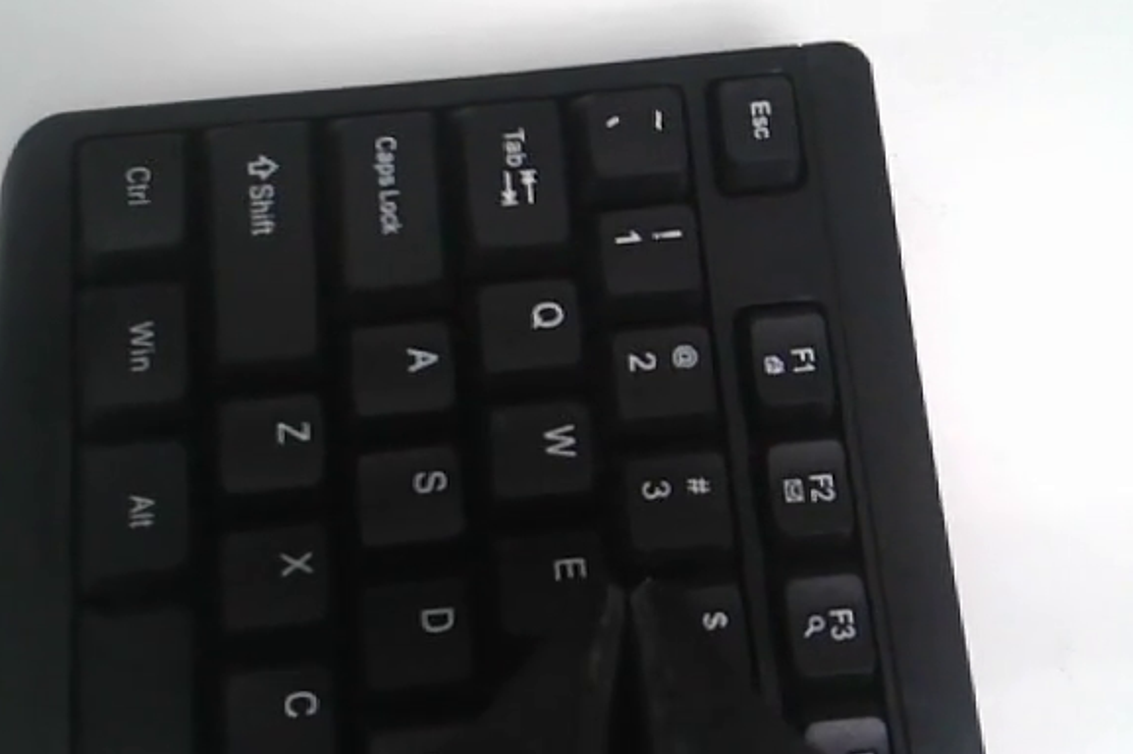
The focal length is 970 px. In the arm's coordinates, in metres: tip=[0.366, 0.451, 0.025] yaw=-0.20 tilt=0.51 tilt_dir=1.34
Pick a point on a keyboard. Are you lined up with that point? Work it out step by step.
Keyboard: pixel (368, 374)
Going straight down, the gripper lands at: (620, 692)
Error right in the picture ≈ -0.038 m
Error up in the picture ≈ 0.044 m
Picture right, in the arm's axes = (cos(yaw), sin(yaw)) = (cos(-0.20), sin(-0.20)) = (0.980, -0.199)
Picture up, in the arm's axes = (-sin(yaw), cos(yaw)) = (0.199, 0.980)
Move = error right × picture right + error up × picture up = -0.038 × (0.980, -0.199) + 0.044 × (0.199, 0.980) = (-0.028, 0.051) m
New position = tip + move = (0.366, 0.451) + (-0.028, 0.051) = (0.338, 0.502) m
Distance to move = √((-0.028)² + 0.051²) = 0.058 m
Lined up (within 0.02 m)? 0.058 ≥ 0.02, so no
